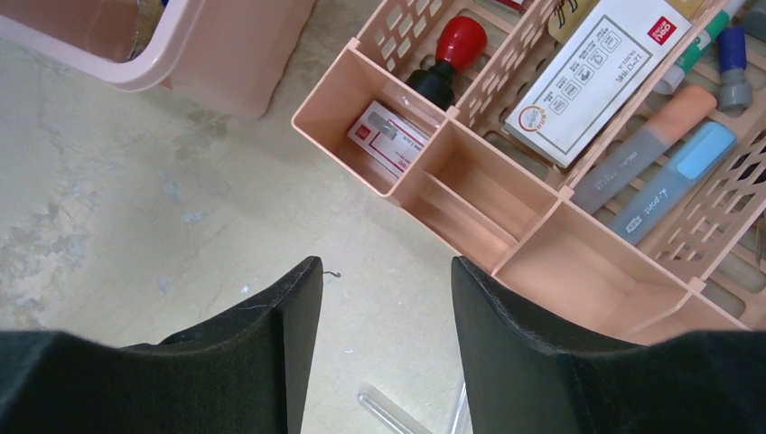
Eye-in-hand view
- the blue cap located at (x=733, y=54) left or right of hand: right
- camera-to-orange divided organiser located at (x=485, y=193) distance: 11.9 inches
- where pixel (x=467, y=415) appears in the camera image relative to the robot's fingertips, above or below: below
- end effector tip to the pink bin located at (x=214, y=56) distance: 7.7 inches
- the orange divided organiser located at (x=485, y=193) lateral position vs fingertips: right: 2.9 inches
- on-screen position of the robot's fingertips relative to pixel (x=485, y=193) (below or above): below
